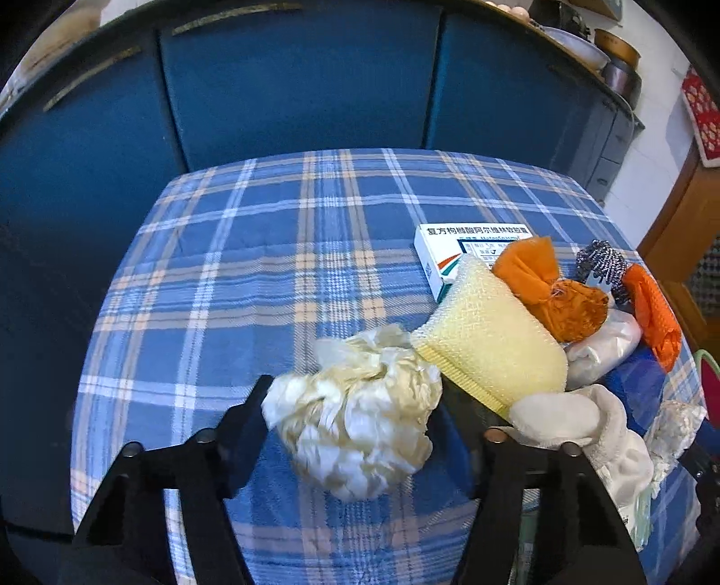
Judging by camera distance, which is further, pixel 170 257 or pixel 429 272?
pixel 170 257

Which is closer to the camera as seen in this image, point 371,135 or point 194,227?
point 194,227

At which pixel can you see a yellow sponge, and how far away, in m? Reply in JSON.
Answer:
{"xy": [490, 346], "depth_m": 0.096}

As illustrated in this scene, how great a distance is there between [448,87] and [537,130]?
0.308 metres

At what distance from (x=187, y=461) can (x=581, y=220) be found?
380 mm

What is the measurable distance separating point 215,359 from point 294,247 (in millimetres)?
90

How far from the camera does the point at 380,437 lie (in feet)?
0.257

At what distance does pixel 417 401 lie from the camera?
0.277 feet

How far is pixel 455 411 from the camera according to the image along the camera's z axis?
0.085 metres

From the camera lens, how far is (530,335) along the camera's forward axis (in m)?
0.098

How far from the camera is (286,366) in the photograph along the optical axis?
0.134 metres

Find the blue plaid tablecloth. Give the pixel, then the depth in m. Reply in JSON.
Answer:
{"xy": [252, 288], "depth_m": 0.162}

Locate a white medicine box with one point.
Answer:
[455,251]

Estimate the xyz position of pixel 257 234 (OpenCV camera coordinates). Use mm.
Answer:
(-71, -53, 191)

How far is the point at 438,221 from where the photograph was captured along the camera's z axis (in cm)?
20.3

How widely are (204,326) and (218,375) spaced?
0.034m

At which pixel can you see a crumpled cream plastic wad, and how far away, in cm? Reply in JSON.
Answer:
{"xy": [355, 418], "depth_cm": 8.0}

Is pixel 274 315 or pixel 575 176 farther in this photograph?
pixel 575 176

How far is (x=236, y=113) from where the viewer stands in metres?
0.268

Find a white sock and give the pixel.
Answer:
[598,432]

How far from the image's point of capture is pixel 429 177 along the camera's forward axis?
243 mm

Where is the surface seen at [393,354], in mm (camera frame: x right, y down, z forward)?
(13, 16, 94)
